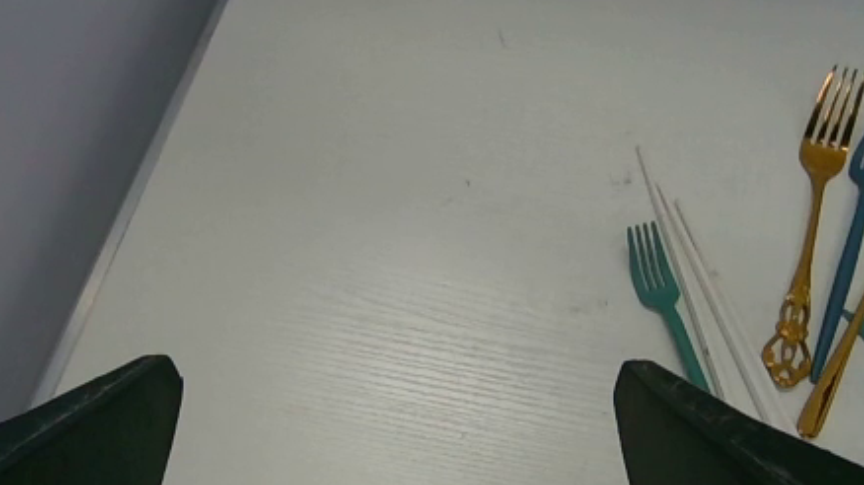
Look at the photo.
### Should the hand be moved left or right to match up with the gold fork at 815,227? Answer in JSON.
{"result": "right"}

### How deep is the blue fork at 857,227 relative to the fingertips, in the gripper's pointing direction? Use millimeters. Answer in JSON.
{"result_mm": 223}

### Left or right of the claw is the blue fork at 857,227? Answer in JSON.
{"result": "right"}

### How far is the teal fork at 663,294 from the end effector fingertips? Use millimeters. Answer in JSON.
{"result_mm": 310}

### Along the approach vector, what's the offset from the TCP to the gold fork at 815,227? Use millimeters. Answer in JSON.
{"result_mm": 224}

